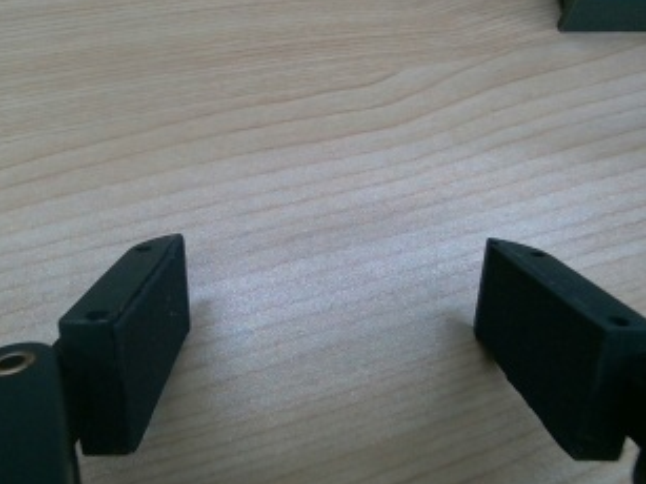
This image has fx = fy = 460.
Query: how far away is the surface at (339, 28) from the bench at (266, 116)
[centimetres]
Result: 4.9 cm.
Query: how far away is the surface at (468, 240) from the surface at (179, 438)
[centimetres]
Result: 8.5 cm.
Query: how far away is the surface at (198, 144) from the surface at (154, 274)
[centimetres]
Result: 6.8 cm.
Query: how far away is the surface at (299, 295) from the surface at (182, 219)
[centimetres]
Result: 3.8 cm.
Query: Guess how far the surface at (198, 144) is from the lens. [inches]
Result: 5.2 in.
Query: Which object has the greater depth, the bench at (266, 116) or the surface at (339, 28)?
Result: The surface at (339, 28).
